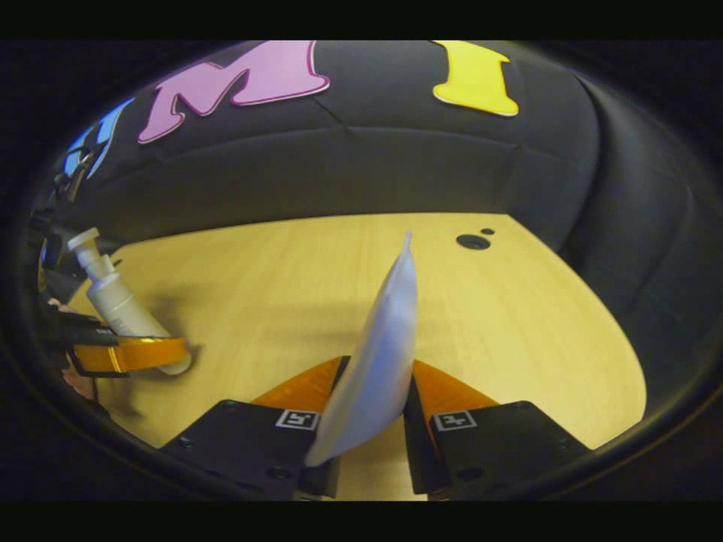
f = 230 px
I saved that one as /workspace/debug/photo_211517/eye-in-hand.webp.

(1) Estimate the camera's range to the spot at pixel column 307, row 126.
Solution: Around 0.284 meters.
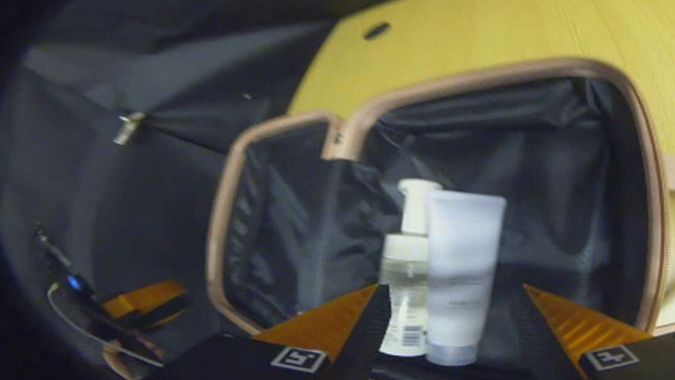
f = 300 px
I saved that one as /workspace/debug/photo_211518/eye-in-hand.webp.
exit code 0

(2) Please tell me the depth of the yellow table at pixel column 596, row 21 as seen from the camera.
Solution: Around 0.182 meters.
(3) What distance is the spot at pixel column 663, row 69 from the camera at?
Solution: Around 0.117 meters.
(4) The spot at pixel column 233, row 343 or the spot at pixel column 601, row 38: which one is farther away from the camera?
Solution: The spot at pixel column 601, row 38.
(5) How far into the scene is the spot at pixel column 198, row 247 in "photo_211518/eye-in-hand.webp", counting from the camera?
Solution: Around 0.803 meters.
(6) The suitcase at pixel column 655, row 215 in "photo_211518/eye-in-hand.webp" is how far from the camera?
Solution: Around 0.086 meters.
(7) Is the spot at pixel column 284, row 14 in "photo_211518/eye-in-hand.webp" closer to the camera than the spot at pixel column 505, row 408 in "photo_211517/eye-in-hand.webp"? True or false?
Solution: False.
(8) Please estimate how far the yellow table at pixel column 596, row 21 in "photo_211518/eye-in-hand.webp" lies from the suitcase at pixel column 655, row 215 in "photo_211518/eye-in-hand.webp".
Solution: Around 0.303 meters.
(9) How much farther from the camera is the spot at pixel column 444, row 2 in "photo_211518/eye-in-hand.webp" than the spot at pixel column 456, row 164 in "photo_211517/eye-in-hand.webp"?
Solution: 0.064 meters.
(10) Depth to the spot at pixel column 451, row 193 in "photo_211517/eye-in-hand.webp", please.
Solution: Around 0.401 meters.
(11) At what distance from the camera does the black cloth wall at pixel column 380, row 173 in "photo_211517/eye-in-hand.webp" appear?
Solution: Around 0.371 meters.
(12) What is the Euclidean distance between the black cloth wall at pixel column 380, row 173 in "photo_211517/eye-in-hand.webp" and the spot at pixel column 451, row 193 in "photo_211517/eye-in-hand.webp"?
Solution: Around 0.147 meters.
